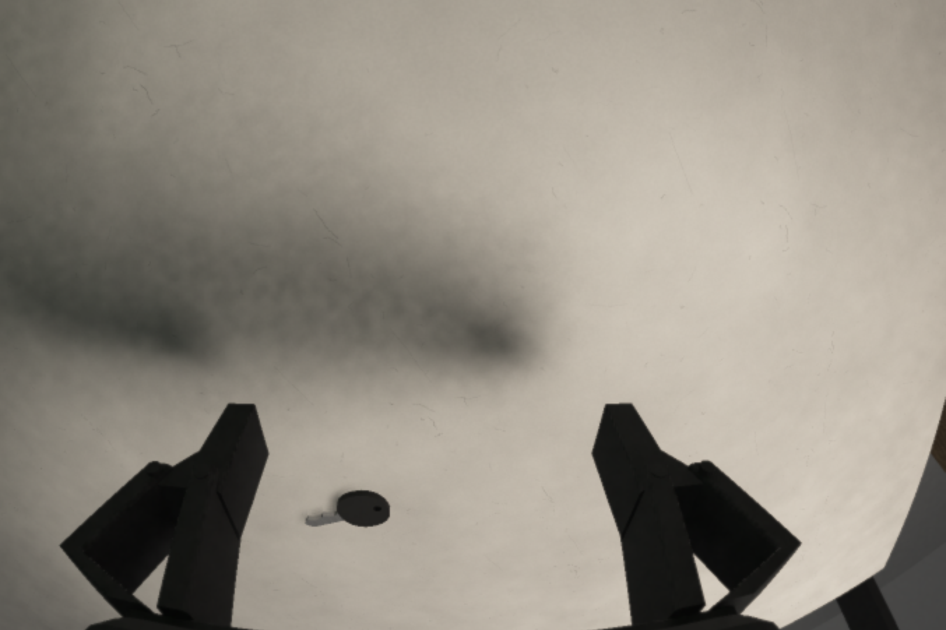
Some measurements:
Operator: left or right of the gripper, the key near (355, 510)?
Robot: Left.
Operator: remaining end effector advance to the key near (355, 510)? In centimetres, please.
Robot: Approximately 3.4 centimetres.
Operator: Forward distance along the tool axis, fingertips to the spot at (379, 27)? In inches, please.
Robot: Approximately 1.2 inches.
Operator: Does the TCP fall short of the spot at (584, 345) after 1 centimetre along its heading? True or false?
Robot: True.
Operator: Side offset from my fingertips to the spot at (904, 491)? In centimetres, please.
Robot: 39.4 centimetres right.
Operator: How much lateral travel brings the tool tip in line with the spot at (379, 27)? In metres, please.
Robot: 0.012 metres left.
